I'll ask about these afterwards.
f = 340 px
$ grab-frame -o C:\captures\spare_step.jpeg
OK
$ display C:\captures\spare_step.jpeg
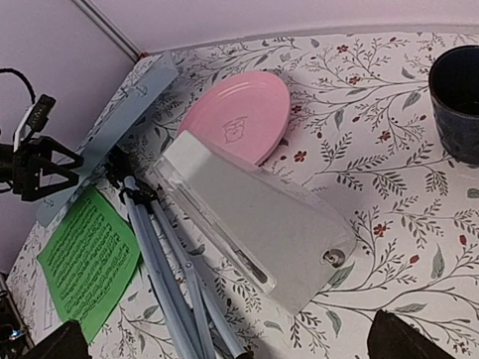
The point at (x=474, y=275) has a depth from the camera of 24.2cm.
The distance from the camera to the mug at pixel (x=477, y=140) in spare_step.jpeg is 25.0cm.
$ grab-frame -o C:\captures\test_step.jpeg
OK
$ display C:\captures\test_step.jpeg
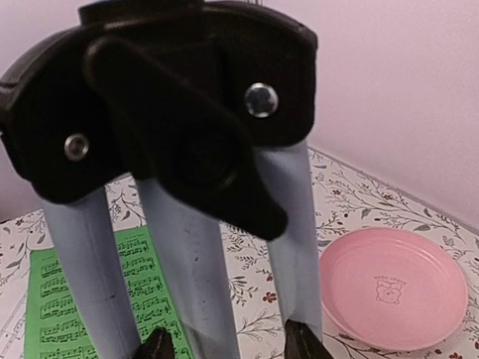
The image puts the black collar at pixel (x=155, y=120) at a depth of 5.7cm.
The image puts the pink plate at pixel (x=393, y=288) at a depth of 38.0cm.
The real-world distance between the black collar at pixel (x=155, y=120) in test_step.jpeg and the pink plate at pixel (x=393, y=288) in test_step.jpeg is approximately 41.2cm.
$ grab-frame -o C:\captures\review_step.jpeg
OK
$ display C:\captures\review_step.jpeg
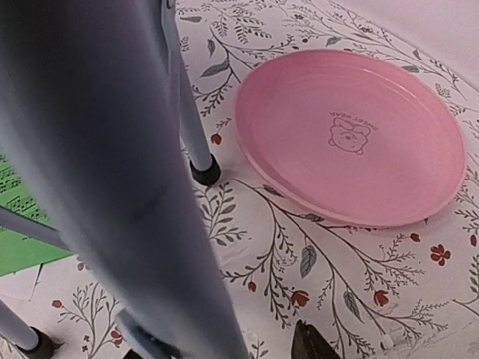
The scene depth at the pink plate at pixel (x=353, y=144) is 26.6cm.
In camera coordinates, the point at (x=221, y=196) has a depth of 24.2cm.
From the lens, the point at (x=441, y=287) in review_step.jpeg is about 19.6cm away.
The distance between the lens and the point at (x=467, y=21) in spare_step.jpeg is 36.9cm.
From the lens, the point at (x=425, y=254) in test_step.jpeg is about 40.6cm away.
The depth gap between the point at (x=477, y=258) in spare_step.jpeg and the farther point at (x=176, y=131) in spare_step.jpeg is 33.8cm.
